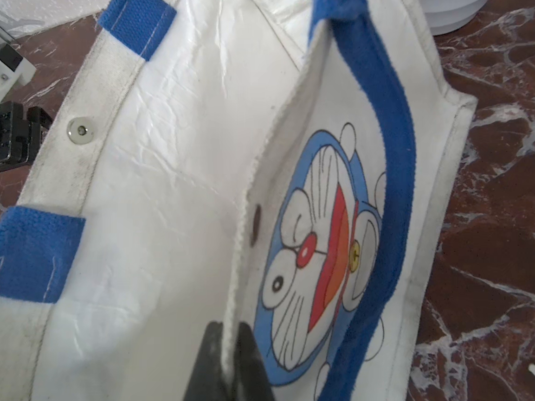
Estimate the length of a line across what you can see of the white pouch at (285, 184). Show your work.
Real span: about 29.7 cm
Edge pixels: (50, 130), (442, 221)
Apparent span = sqrt((442 - 50)^2 + (221 - 130)^2) = 402 px
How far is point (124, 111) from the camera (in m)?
0.209
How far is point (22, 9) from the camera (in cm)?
75.8
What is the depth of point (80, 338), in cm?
18.1
